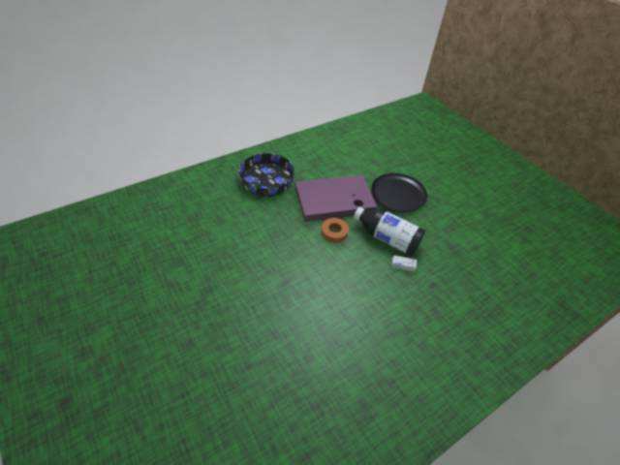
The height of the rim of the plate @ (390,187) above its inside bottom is 0.9 cm.
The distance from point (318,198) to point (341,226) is 10.6 cm.
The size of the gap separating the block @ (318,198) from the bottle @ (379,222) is 1.3 cm.
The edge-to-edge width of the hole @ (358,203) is 2.6 cm.
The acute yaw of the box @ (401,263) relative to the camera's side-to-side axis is 12 deg.
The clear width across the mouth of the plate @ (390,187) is 14.8 cm.
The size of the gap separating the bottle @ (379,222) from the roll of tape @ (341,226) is 2.3 cm.
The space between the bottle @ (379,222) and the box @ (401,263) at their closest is 0.8 cm.
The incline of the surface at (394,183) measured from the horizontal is 0 deg.
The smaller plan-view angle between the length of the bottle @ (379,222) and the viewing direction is 60 deg.
